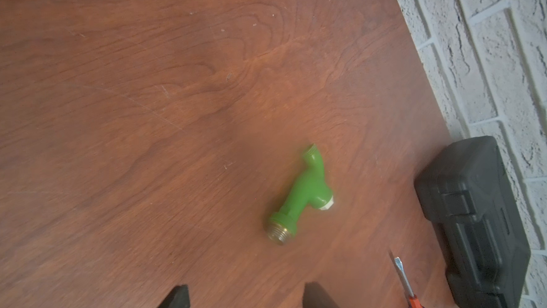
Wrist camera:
How far left/right must the TCP travel to sit in line with the green plastic tap fitting (millimeters)?

right 51

find the forward offset of the green plastic tap fitting from the fingertips along the approach axis
(in millimeters)

112

